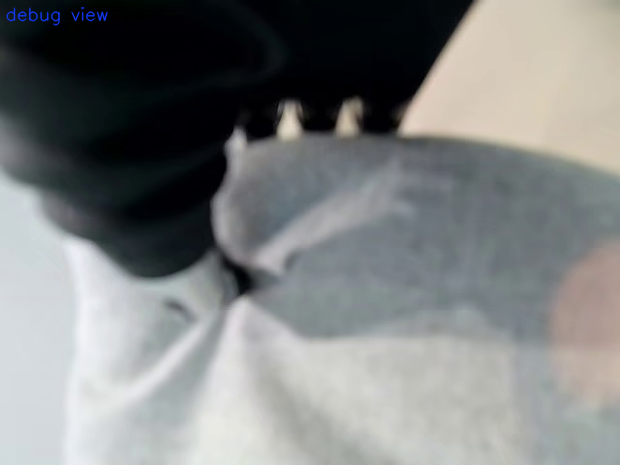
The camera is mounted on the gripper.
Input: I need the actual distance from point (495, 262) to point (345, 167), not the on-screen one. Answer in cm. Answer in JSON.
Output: {"answer_cm": 5.1}
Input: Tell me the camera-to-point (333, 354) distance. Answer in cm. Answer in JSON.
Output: {"answer_cm": 8.5}
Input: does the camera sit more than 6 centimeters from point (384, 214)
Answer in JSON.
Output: {"answer": true}
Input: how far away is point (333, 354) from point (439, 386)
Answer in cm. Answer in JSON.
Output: {"answer_cm": 2.7}
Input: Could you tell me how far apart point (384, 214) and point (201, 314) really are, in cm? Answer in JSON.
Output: {"answer_cm": 6.3}
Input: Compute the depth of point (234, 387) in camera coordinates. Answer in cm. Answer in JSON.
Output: {"answer_cm": 8.7}
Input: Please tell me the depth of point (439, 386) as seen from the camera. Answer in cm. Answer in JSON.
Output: {"answer_cm": 7.6}
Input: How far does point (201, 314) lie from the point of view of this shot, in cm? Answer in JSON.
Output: {"answer_cm": 9.3}
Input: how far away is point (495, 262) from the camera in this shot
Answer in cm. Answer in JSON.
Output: {"answer_cm": 8.3}
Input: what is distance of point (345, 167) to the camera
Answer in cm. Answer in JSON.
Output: {"answer_cm": 9.9}
